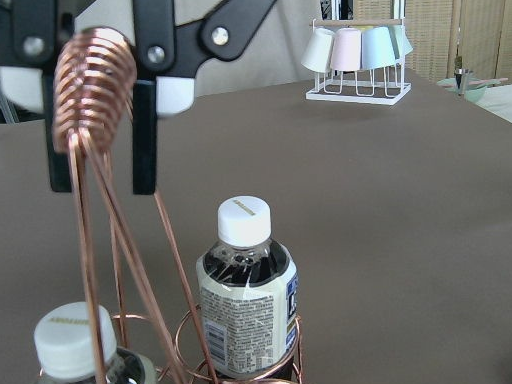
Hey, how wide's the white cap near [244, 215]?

1.2 in wide.

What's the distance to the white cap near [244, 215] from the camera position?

10.1 in from the camera.

